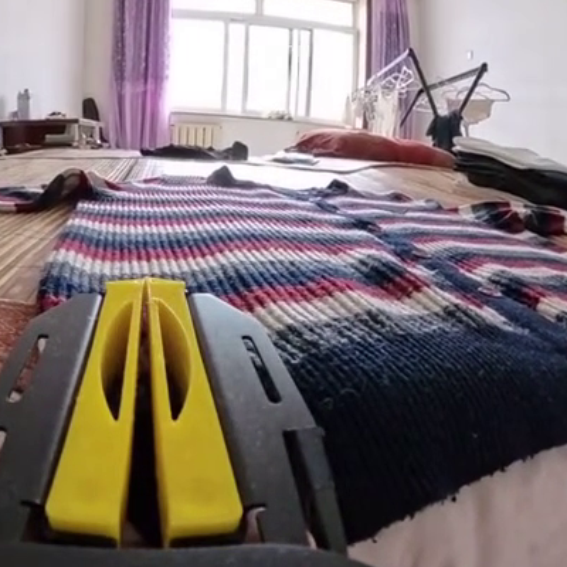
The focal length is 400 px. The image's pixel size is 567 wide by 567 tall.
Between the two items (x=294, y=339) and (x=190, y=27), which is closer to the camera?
(x=294, y=339)

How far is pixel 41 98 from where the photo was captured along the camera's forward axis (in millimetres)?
2798

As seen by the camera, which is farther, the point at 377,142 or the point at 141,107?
the point at 141,107

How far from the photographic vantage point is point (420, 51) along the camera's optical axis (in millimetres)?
4685

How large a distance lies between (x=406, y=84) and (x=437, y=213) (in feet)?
11.660

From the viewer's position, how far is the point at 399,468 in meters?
0.153

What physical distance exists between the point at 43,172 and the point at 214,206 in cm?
51.5

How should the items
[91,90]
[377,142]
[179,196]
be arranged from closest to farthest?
[179,196]
[377,142]
[91,90]

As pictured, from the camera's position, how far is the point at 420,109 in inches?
169.70

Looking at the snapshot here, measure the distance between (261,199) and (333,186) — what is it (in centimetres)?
31.9

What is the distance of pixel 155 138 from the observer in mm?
4313

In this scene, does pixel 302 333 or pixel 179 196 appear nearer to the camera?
pixel 302 333

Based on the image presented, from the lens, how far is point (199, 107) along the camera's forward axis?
4.544m

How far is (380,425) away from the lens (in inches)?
6.31

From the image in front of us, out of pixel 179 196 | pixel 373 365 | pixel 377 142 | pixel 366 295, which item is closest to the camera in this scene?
pixel 373 365

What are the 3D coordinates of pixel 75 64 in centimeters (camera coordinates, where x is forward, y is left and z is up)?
(358.1, 210.3, 247.7)

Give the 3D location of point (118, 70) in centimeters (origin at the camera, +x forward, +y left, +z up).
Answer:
(397.2, 174.7, 252.4)

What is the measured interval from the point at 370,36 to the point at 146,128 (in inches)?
118.52

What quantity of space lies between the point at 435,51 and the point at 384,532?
216.96 inches

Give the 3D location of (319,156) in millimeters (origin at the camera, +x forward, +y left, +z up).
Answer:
(1943, -198, 609)

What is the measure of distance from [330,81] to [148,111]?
2.327 m

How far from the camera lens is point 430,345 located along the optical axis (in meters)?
0.207

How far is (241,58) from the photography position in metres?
4.482
